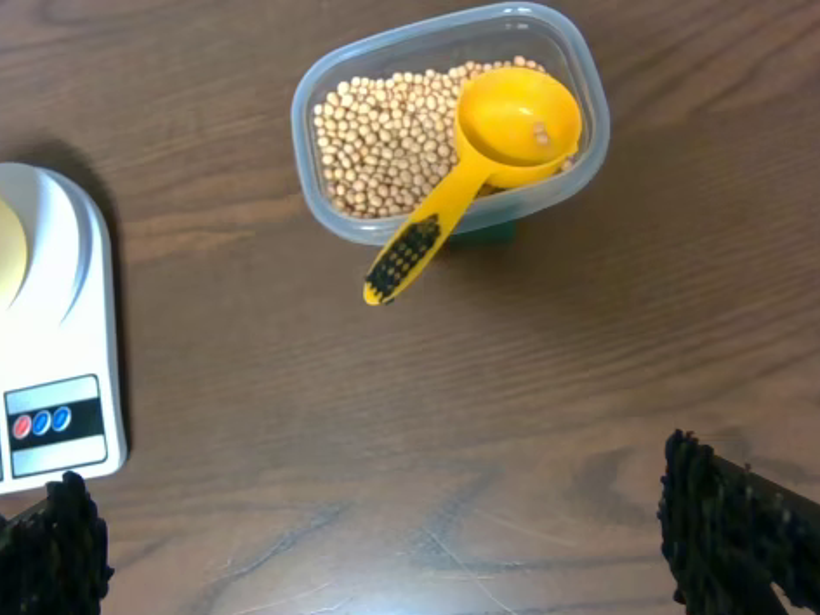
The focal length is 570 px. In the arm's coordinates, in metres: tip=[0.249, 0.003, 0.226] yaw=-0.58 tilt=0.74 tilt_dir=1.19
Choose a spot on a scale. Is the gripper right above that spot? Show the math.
Scale: pixel (9, 390)
Going straight down, the gripper lands at: (434, 490)
Error right in the image ≈ -0.268 m
Error up in the image ≈ 0.057 m
Image right, in the arm's axes = (cos(yaw), sin(yaw)) = (cos(-0.58), sin(-0.58)) = (0.836, -0.548)
Image up, in the arm's axes = (-sin(yaw), cos(yaw)) = (0.548, 0.836)
Move = error right × image right + error up × image up = -0.268 × (0.836, -0.548) + 0.057 × (0.548, 0.836) = (-0.193, 0.195) m
Goal = tip + move = (0.249, 0.003) + (-0.193, 0.195) = (0.056, 0.198) m
Distance to move = √((-0.193)² + 0.195²) = 0.274 m
Lined up (within 0.02 m)? 0.274 ≥ 0.02, so no
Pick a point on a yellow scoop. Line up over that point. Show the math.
Yellow scoop: pixel (518, 119)
Going straight down, the gripper lands at: (434, 490)
Error right in the image ≈ 0.053 m
Error up in the image ≈ 0.193 m
Image right, in the arm's axes = (cos(yaw), sin(yaw)) = (cos(-0.58), sin(-0.58)) = (0.836, -0.548)
Image up, in the arm's axes = (-sin(yaw), cos(yaw)) = (0.548, 0.836)
Move = error right × image right + error up × image up = 0.053 × (0.836, -0.548) + 0.193 × (0.548, 0.836) = (0.150, 0.132) m
Goal = tip + move = (0.249, 0.003) + (0.150, 0.132) = (0.399, 0.135) m
Distance to move = √(0.150² + 0.132²) = 0.200 m
Lined up to begin with (within 0.02 m)? 0.200 ≥ 0.02, so no
